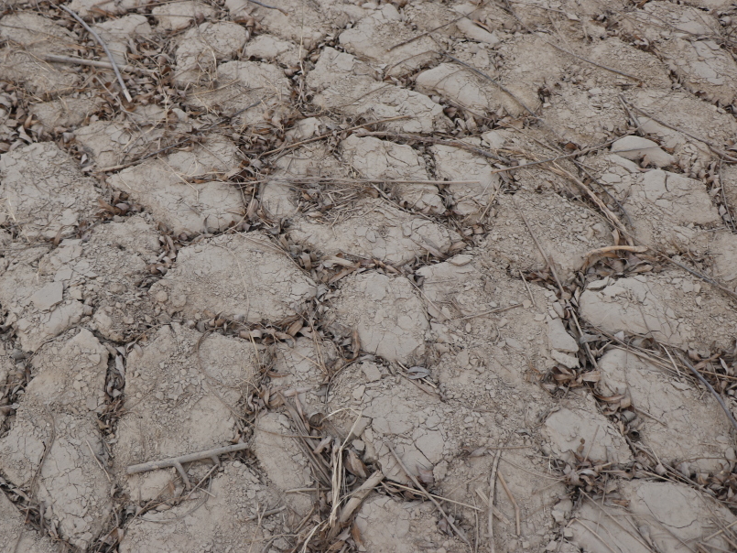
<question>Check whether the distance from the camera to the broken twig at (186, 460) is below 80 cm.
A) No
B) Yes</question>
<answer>B</answer>
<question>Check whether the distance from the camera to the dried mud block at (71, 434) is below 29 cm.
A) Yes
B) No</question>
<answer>B</answer>
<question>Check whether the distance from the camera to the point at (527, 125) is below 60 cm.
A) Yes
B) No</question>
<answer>B</answer>
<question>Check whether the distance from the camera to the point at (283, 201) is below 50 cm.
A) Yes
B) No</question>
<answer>B</answer>
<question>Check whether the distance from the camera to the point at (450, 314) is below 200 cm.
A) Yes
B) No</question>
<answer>A</answer>
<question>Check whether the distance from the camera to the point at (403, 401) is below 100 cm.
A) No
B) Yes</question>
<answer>B</answer>
